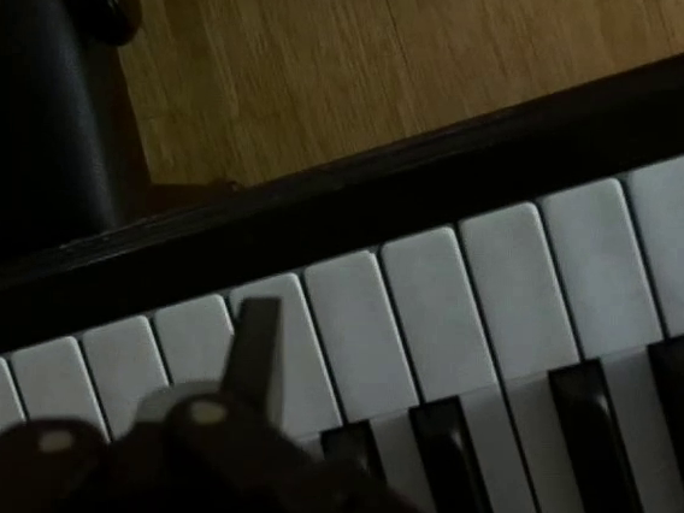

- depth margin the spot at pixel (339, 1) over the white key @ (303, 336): 0.735 meters.
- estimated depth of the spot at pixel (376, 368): 0.258 meters.
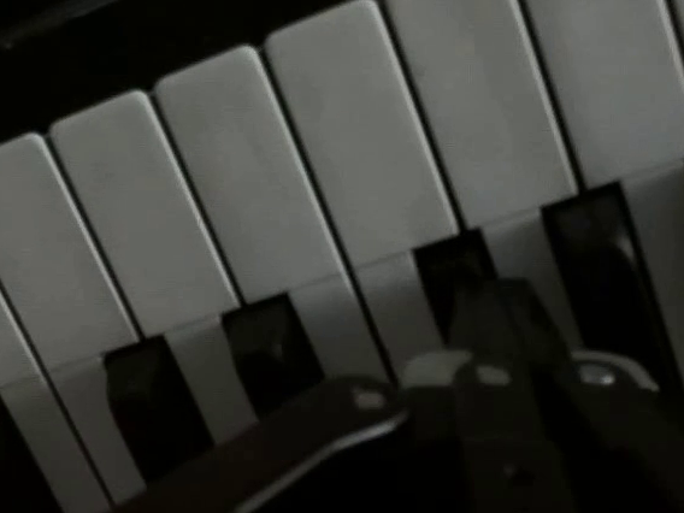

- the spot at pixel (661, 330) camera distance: 0.172 meters.
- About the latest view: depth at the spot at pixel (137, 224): 0.178 meters.
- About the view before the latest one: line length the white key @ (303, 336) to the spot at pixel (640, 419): 0.098 meters.
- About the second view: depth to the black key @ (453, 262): 0.173 meters.
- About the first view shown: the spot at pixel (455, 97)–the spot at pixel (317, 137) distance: 0.163 meters.
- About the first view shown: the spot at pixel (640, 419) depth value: 0.252 meters.
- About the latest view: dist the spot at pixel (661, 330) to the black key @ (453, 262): 0.042 meters.
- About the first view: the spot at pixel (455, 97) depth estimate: 0.987 meters.
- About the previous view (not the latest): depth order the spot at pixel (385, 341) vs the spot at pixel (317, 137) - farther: The spot at pixel (317, 137).
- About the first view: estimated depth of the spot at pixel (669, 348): 0.247 meters.
